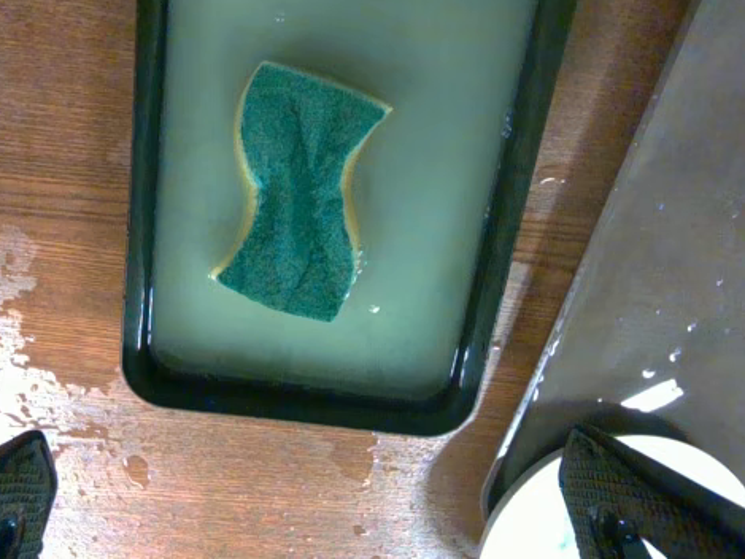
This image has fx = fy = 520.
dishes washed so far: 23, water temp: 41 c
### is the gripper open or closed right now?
it's open, with the two fingers spread wide apart.

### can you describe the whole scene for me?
a green scrubbing sponge with a yellowish underside sits in a dark-rimmed tray of cloudy liquid on a wet wooden surface. to the right there's a grey, shiny surface with water drops on it, and part of a round white item shows in the bottom right corner. two dark, textured gripper fingers poke in at the bottom corners.

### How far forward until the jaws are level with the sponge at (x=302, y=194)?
about 7.2 in

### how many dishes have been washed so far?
23 dishes have been washed so far.

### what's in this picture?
a green sponge in a dark tray of murky water on a wet wooden surface, with a robot gripper's fingers at the bottom corners.

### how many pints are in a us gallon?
8 pints

